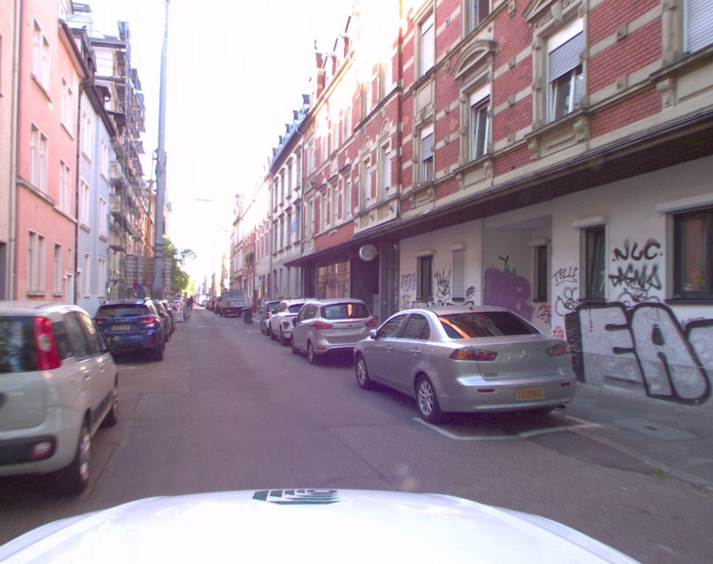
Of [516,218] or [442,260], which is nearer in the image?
[516,218]

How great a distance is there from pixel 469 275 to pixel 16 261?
12.7 meters

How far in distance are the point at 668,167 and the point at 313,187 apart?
2232 centimetres

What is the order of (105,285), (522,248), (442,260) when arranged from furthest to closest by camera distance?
1. (105,285)
2. (442,260)
3. (522,248)

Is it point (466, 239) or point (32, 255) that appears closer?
point (466, 239)

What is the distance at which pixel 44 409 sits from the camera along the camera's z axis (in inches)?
137

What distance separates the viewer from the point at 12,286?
13665 mm

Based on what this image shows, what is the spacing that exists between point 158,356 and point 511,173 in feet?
30.4

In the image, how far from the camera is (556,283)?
1055 cm

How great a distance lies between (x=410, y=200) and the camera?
54.8 ft

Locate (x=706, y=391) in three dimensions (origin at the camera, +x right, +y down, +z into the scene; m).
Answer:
(4.63, 1.47, 7.70)

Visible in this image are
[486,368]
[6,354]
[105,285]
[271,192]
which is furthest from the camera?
[271,192]

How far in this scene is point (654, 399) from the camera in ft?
27.5

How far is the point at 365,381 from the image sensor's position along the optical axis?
920 centimetres

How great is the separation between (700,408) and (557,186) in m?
4.03

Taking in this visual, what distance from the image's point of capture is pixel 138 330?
11.8 m

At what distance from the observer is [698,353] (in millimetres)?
7808

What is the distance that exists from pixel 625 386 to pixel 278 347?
10.5m

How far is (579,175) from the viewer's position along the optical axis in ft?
29.0

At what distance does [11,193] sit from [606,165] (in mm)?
14578

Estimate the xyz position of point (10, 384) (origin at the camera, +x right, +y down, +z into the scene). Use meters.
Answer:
(-2.49, 0.73, 3.38)

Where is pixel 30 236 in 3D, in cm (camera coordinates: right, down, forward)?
(-1062, -146, 1548)

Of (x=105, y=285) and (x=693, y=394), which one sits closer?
(x=693, y=394)
